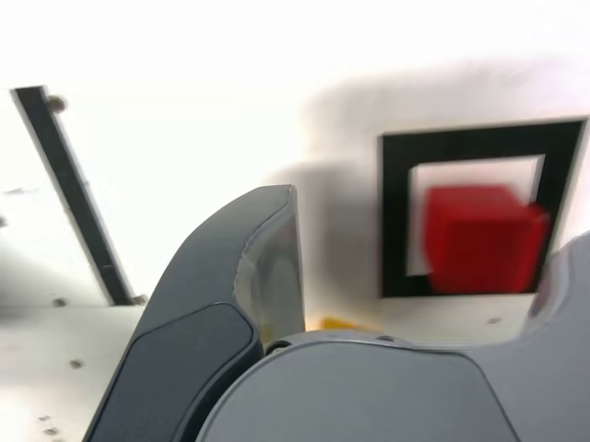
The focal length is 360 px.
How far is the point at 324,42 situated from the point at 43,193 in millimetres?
188

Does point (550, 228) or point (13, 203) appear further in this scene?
point (13, 203)

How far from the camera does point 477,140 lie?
0.583 ft

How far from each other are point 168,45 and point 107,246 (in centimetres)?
13.3

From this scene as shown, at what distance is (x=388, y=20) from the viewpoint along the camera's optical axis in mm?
157

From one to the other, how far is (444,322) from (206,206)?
0.557 ft

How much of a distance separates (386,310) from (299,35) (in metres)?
0.171

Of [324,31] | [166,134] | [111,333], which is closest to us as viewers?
[324,31]

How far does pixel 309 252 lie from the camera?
22.0 cm

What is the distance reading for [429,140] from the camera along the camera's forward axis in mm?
180

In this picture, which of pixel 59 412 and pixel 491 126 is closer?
pixel 491 126

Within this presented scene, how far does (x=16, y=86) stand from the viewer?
189mm

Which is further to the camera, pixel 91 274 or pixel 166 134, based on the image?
pixel 91 274

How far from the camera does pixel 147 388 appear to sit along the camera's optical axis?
0.064m

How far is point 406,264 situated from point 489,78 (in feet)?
0.355

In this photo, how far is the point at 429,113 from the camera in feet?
0.571

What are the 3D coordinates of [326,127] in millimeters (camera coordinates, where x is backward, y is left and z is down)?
(-182, -18, -48)

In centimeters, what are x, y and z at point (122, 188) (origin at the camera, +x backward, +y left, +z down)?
(-21.1, 10.0, -2.0)

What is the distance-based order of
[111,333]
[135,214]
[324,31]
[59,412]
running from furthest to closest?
[59,412] → [111,333] → [135,214] → [324,31]

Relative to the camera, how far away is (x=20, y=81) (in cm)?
18.7

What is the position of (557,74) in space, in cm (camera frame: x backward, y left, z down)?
(-16.1, -12.0, -6.7)

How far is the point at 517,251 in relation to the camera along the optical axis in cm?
16.4

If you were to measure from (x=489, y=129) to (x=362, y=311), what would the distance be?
0.432 ft
